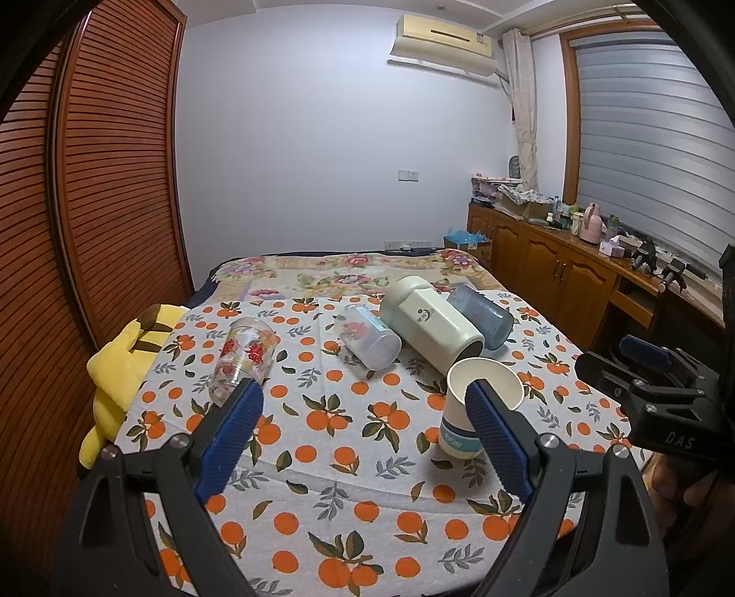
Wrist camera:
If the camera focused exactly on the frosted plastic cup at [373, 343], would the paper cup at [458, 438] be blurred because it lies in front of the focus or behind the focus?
in front of the focus
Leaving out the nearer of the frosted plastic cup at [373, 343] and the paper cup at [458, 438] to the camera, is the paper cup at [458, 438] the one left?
no
